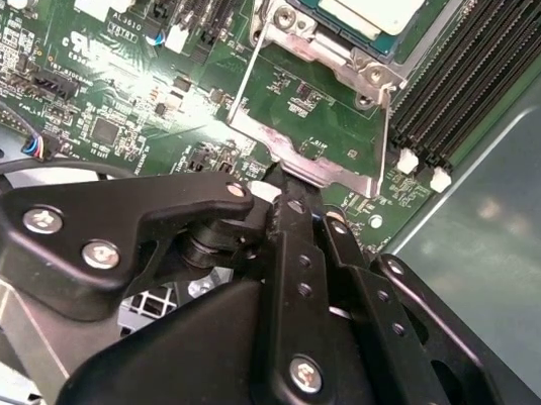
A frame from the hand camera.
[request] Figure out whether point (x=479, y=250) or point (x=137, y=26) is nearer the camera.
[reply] point (x=137, y=26)
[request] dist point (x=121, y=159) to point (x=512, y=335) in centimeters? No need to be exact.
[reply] 26
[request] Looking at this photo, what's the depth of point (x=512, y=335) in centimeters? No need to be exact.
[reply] 26
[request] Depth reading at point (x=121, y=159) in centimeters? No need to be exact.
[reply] 20
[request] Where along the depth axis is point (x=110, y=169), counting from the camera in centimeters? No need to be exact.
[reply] 19
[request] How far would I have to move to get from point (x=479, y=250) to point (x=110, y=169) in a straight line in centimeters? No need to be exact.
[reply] 20
